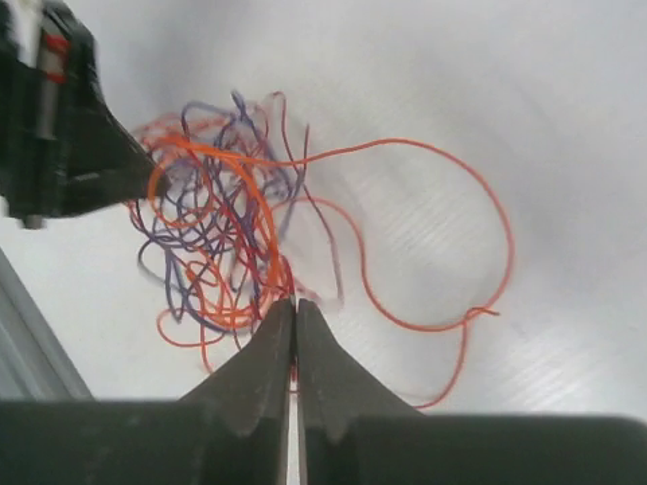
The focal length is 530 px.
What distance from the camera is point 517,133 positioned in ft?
1.008

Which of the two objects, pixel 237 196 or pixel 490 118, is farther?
pixel 237 196

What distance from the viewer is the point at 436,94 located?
0.320m

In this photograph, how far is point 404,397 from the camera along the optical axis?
32.3cm

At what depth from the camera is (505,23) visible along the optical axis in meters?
0.309

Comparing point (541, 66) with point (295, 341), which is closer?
point (295, 341)

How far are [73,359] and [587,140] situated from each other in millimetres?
380

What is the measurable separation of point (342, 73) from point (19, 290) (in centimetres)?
30.5

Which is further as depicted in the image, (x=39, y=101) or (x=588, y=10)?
(x=588, y=10)

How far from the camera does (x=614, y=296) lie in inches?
11.50

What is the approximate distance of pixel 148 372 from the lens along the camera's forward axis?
1.219 ft

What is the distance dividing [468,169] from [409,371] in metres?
0.127

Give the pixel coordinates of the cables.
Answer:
[221,222]

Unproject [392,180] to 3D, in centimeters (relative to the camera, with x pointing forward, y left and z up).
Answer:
(32.7, -4.2, 3.8)

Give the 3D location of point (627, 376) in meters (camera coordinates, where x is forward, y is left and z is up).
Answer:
(0.291, -0.167, -0.074)

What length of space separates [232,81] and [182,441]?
0.351 m

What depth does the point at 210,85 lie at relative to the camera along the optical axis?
0.360 m

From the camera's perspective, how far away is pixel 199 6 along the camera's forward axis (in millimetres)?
363
